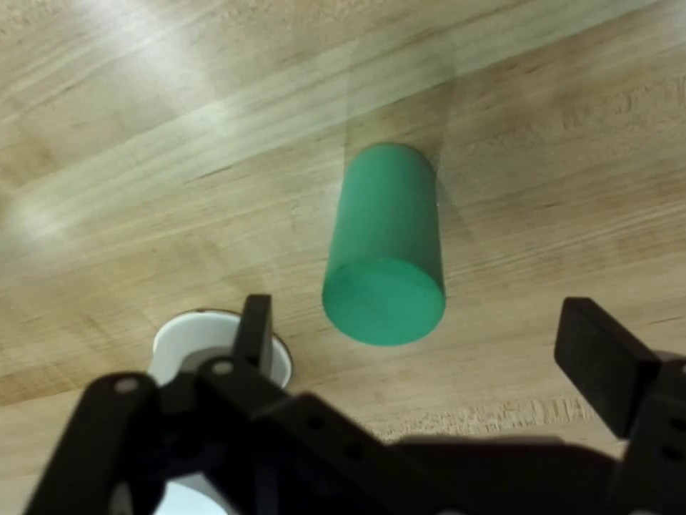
Question: Checking: how far is the green cylinder block located at [384, 235] from my camera right now? (Unit: meters) Leave out the unit.
Answer: 0.158

Question: Checking: how far is the spot at pixel [546, 471] from my camera right now? (Unit: meters) Leave out the unit.
Answer: 0.088

Question: Checking: how far is the spot at pixel [629, 424] from my camera right now? (Unit: meters) Leave out the unit.
Answer: 0.128

Question: Checking: how far is the spot at pixel [111, 443] from my camera right now? (Unit: meters) Leave out the unit.
Answer: 0.087

Question: Checking: how far is the spot at pixel [21, 463] from my camera right now? (Unit: meters) Leave out the unit.
Answer: 0.418

Question: Checking: how far is the spot at pixel [5, 194] from my camera right now? (Unit: meters) Leave out the unit.
Answer: 0.255

Question: How far is the spot at pixel [241, 400] from me, looking through this camera? (Unit: meters) Leave out the unit.
Answer: 0.100

